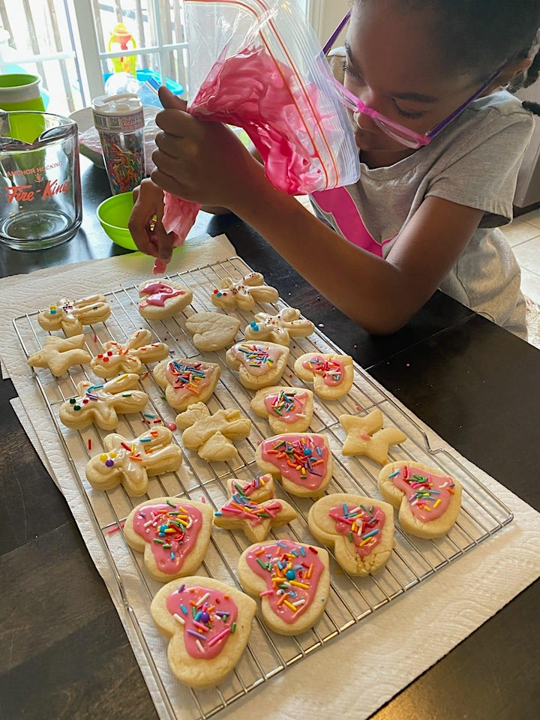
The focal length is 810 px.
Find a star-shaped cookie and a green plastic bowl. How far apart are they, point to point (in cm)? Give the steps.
Star-shaped cookie: at (369, 436), depth ≈ 65.3 cm
Green plastic bowl: at (117, 219), depth ≈ 88.7 cm
Offset in the image plane ≈ 32.8 cm
Depth offset = 88.7 − 65.3 = 23.4 cm
Distance = √(offset in the image plane² + depth offset²) = √(32.8² + 23.4²) = 40.3 cm
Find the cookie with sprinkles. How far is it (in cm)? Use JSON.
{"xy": [202, 628], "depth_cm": 53.4}
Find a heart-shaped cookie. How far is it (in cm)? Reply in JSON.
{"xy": [212, 330], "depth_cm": 74.2}
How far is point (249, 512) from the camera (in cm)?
58.6
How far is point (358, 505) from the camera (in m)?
0.60
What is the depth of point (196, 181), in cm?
66.7
